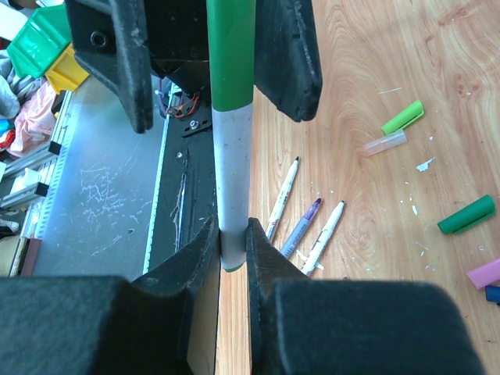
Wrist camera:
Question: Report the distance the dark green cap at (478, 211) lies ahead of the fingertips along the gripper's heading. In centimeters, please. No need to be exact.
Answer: 5 cm

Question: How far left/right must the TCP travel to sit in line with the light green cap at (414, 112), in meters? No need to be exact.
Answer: right 0.16 m

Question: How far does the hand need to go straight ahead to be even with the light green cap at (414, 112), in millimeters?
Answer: 157 mm

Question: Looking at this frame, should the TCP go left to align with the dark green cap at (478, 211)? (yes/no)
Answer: no

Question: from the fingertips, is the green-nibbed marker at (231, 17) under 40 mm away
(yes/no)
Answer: no

